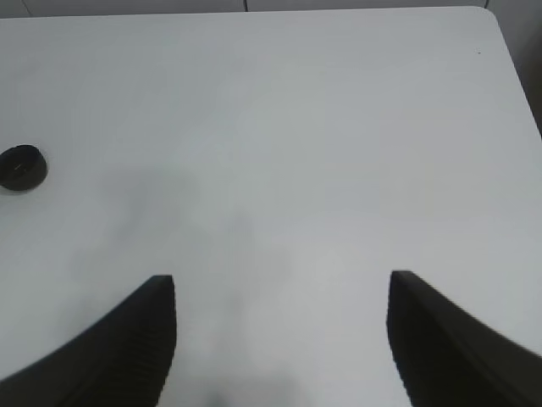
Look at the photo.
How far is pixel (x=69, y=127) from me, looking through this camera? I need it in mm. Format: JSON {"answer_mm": 483}
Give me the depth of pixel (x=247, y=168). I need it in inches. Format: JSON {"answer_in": 17.4}
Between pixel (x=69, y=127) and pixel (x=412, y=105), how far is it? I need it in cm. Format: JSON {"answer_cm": 39.0}
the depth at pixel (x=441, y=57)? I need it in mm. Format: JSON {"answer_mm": 538}
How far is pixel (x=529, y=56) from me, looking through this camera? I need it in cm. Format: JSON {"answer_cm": 63.7}
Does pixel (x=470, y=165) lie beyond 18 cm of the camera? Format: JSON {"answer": true}
